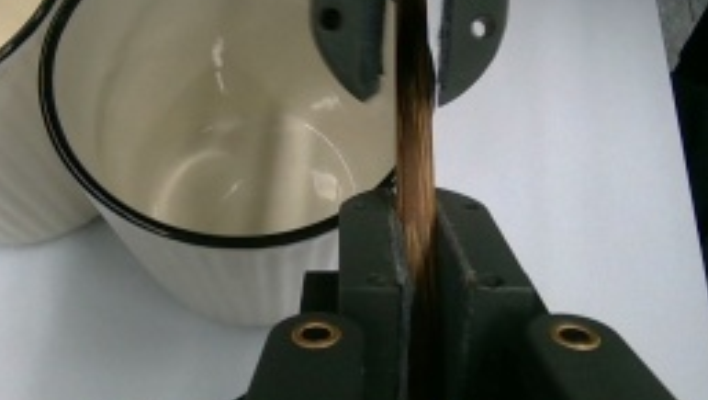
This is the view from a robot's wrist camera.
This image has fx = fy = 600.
Quick one: depth of the spot at pixel (670, 382)? Report lengths in mm.
Answer:
Depth: 217 millimetres.
Which is nearest the camera out of the spot at pixel (684, 208) and the spot at pixel (196, 395)?
Answer:
The nearer one is the spot at pixel (196, 395).
I want to know how far the spot at pixel (593, 64) is from the camera. Report lengths in mm.
Answer:
Roughly 269 millimetres.
What's the distance from my viewpoint to the spot at pixel (557, 17)? Report lengths in mm.
Answer:
The spot at pixel (557, 17) sits about 278 millimetres away.
From where this photo was taken, how far away is the spot at pixel (599, 17)? Report lengths in mm.
Answer:
Estimated at 281 millimetres.
What's the depth to the spot at pixel (466, 9)? Report lengths in mm.
Answer:
Roughly 86 millimetres from the viewpoint.
